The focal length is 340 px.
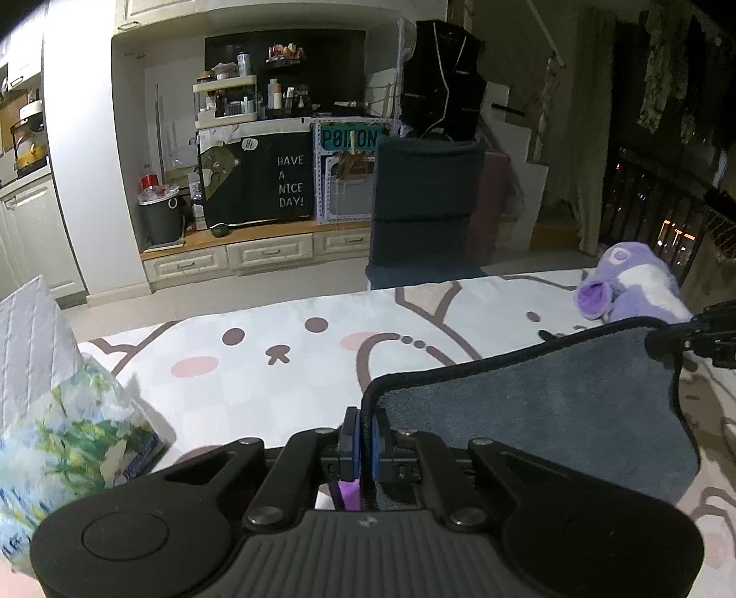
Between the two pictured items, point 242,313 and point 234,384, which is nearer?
point 234,384

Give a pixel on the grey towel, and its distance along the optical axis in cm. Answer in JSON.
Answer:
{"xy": [543, 400], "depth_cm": 18.7}

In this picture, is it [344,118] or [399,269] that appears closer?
[399,269]

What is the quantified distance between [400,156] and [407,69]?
951 millimetres

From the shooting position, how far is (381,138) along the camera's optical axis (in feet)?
2.88

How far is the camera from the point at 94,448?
16.1cm

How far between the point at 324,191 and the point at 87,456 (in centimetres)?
179.8

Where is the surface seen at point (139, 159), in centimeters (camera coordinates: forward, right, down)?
(144.5, -129.2, -100.2)

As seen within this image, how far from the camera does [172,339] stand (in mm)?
332

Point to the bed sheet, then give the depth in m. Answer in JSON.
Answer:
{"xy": [285, 368], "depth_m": 0.311}

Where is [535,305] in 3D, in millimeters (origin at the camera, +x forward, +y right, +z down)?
(417, 222, -41)

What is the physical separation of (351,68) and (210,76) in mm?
862

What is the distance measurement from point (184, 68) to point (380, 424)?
2.28 meters

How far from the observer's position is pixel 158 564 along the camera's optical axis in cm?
4.0

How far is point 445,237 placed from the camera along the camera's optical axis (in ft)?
3.71

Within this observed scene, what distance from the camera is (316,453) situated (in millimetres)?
93

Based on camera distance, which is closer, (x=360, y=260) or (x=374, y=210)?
(x=374, y=210)

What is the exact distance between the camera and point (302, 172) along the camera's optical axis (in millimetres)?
1678

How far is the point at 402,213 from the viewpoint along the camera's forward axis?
1009 millimetres
